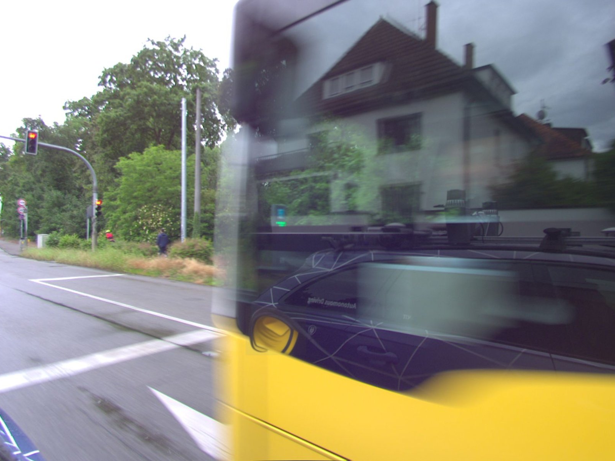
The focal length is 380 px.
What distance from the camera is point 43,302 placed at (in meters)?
8.22

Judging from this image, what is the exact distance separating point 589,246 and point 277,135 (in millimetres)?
2551

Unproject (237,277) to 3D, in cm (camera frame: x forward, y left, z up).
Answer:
(1123, 204, -135)

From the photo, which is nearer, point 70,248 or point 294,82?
point 294,82

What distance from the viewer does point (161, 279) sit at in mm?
13409

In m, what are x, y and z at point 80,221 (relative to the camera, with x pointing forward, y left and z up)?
(37.12, 22.08, 0.89)

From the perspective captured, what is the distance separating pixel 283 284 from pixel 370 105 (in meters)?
8.85

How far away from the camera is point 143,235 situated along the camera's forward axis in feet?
85.0

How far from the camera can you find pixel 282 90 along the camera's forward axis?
1321mm

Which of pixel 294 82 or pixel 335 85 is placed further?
pixel 335 85

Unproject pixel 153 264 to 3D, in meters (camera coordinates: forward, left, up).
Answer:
(14.43, 5.82, -1.26)

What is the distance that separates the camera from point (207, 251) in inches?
566

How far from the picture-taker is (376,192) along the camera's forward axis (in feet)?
49.6

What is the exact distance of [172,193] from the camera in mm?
26724

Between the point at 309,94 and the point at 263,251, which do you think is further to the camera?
the point at 263,251

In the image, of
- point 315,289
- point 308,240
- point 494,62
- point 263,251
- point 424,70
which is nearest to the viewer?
point 494,62

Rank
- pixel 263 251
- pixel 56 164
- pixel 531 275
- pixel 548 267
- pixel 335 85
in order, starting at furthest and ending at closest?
1. pixel 56 164
2. pixel 263 251
3. pixel 531 275
4. pixel 548 267
5. pixel 335 85

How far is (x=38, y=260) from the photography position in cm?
2255

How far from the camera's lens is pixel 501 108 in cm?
128

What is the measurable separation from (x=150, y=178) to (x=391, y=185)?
20.9 m

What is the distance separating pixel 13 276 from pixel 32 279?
1.55 m

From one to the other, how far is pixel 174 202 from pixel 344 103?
99.5 ft

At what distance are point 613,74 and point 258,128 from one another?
115cm
